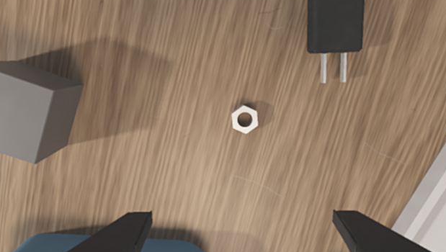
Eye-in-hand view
- depth from camera for the cube at <17, 109>
I need it in cm.
- about 19.1 cm
- Which has the larger distance to the camera, the charger at <335, 21> or the point at <217, 222>?
- the point at <217, 222>
- Work out how far the nut at <250, 124> is from the camera's viewpoint. I need it in cm.
- about 23.2 cm
- Work out how far the point at <427, 5> is from the camera's viewpoint. I need it in cm.
- about 22.6 cm
- So how far away from us is the point at <195, 24> in this picture? I need it in cm.
- about 22.7 cm
- So how far is the nut at <250, 124> from the point at <395, 197>? I need it in cm.
- about 12.0 cm
